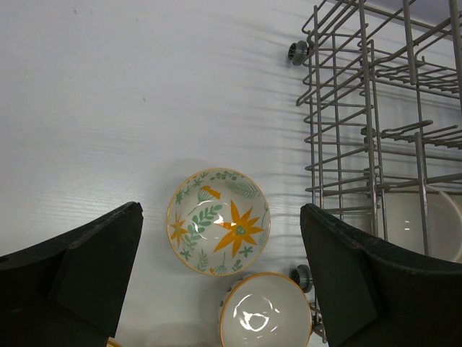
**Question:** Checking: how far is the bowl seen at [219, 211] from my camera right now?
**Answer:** 364 millimeters

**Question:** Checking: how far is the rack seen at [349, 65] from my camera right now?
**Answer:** 437 millimeters

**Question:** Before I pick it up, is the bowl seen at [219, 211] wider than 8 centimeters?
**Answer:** Yes

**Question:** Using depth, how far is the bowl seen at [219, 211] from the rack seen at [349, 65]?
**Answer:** 304 millimeters

